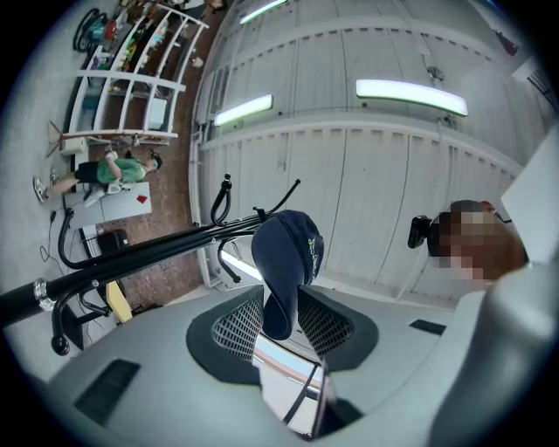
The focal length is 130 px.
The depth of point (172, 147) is 2.15 metres.
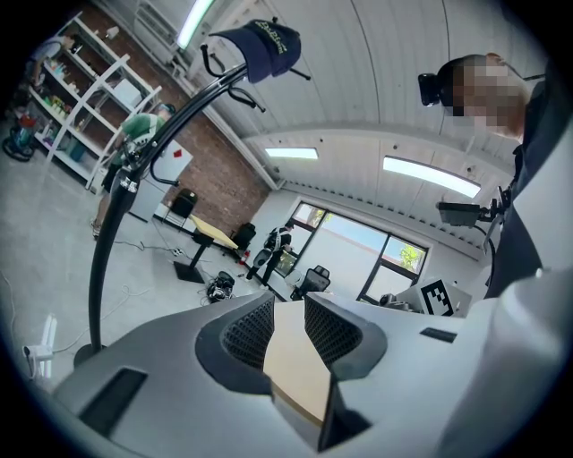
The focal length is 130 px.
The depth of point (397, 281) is 2.22 metres.
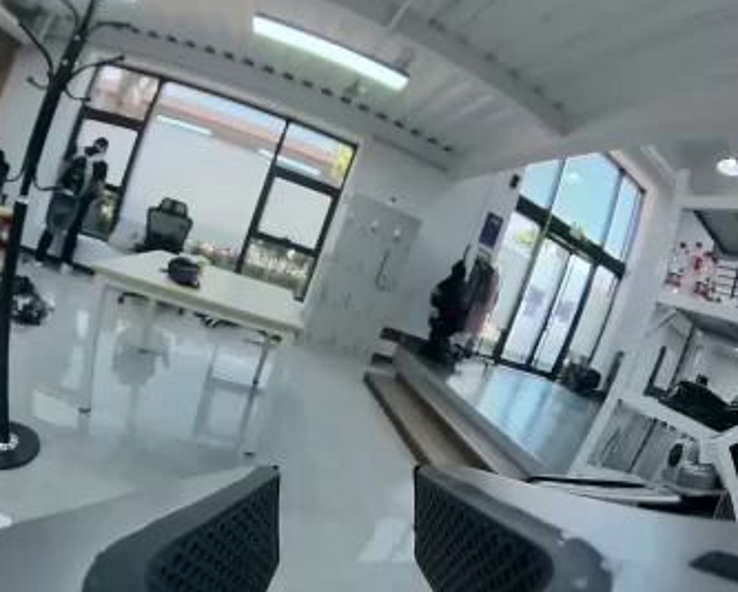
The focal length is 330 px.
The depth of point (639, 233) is 5.95 metres.
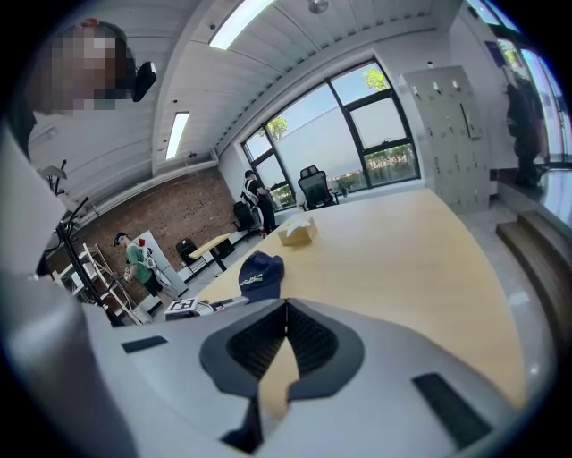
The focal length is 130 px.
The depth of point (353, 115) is 1.73 metres.
